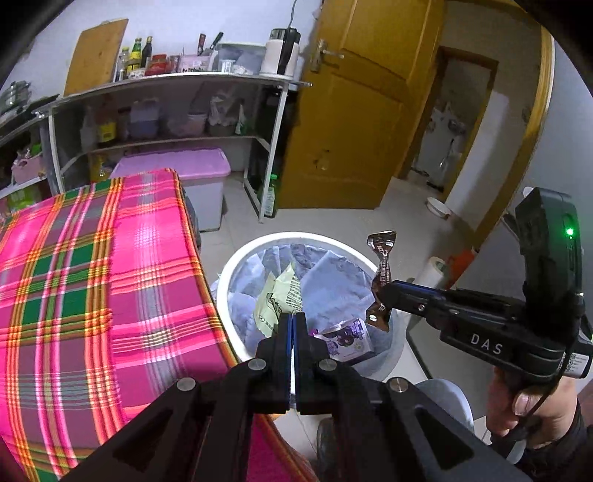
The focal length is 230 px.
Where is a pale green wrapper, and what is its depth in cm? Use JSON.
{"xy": [276, 296], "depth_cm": 14.9}
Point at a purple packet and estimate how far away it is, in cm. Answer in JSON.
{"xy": [346, 339], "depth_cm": 28.5}
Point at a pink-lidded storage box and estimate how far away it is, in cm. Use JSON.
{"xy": [193, 174], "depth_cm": 77.6}
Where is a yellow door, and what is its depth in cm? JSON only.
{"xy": [363, 104], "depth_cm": 98.4}
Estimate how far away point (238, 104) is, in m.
0.931
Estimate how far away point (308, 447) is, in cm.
48.3
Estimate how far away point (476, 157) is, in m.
1.563
